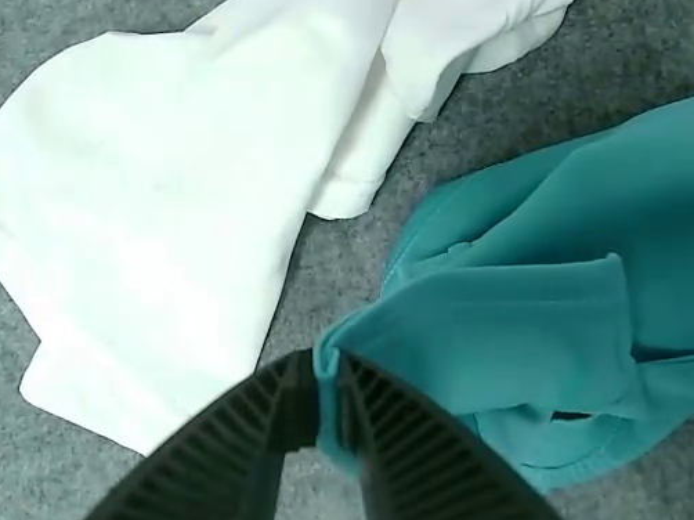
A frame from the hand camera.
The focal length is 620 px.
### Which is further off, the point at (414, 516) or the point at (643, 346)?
The point at (643, 346)

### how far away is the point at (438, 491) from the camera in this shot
9 centimeters

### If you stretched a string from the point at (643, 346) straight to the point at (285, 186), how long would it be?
13 centimeters

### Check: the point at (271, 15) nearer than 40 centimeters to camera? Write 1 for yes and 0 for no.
1

